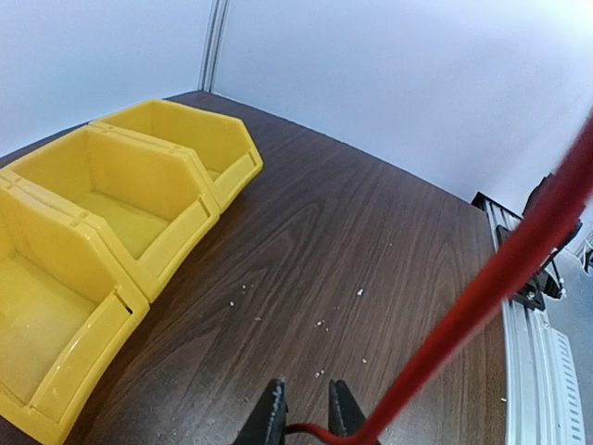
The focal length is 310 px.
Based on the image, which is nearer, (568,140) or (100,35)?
(100,35)

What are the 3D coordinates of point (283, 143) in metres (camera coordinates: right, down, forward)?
(-0.035, -0.155, 0.529)

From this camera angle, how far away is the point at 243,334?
231 millimetres

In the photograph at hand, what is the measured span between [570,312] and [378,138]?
50.0 cm

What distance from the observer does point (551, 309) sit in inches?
13.88

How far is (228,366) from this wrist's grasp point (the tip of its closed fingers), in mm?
133

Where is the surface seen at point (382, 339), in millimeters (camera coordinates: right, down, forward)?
(69, 95, 259)

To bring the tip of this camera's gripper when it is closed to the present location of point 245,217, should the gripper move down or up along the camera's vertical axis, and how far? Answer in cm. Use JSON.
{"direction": "up", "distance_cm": 6.9}

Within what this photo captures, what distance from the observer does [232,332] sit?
22.9 cm

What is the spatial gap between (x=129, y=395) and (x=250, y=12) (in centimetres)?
74.8

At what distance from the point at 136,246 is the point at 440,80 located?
580 mm

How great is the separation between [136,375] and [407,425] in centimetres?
20.1

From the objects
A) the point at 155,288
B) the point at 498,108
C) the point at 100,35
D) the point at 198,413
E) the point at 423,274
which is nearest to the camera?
the point at 198,413

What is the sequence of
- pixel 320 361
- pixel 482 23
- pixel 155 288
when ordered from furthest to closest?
pixel 482 23
pixel 320 361
pixel 155 288

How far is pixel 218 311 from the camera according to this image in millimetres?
240

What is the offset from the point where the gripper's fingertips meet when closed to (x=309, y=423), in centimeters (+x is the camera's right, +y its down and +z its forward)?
(0.3, 7.8, 9.3)

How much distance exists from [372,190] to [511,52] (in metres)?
0.395

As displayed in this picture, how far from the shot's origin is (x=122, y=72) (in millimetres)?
481

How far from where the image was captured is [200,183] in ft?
0.884

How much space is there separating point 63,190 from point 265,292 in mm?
236

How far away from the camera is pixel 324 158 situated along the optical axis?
0.518 meters

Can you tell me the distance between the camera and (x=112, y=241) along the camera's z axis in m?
0.175

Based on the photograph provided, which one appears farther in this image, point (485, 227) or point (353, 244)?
point (485, 227)

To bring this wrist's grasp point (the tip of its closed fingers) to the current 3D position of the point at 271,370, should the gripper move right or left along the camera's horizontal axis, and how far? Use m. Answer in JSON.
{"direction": "left", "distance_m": 0.025}

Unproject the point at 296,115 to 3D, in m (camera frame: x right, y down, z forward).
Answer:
(-0.016, -0.266, 0.680)

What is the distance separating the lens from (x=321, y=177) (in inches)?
18.27

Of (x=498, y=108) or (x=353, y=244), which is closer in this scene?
(x=353, y=244)
